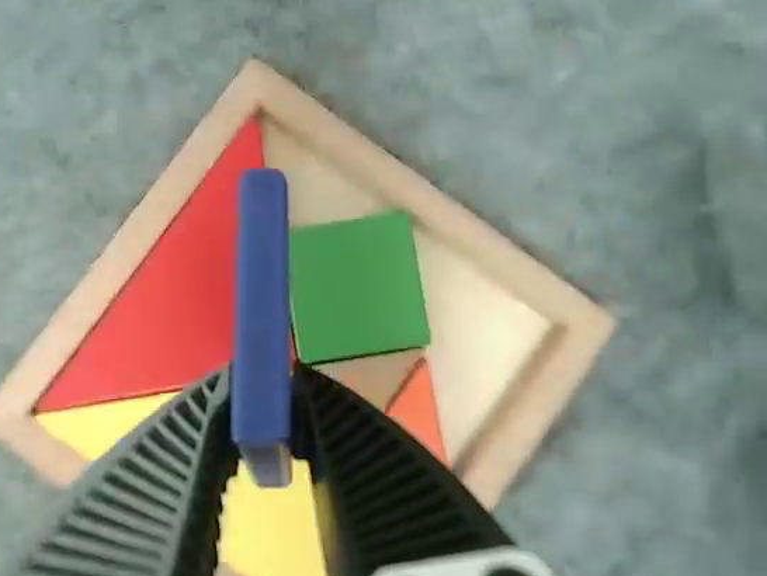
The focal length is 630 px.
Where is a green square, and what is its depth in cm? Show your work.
Location: (354, 287)
Edges: (345, 220), (365, 356)
Size in pixels = sqrt((365 - 345)^2 + (356 - 220)^2) = 137 px
Real size: about 3.7 cm
Depth = focal length * real size / size in pixels = 630 * 3.7 / 137 = 17.0 cm
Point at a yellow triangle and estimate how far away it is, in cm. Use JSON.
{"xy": [267, 528], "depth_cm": 16.3}
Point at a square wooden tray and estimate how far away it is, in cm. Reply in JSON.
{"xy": [571, 333], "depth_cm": 16.8}
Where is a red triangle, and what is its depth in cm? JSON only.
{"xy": [169, 304], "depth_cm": 16.7}
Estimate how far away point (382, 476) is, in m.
0.096
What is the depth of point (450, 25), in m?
0.184
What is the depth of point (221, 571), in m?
0.162
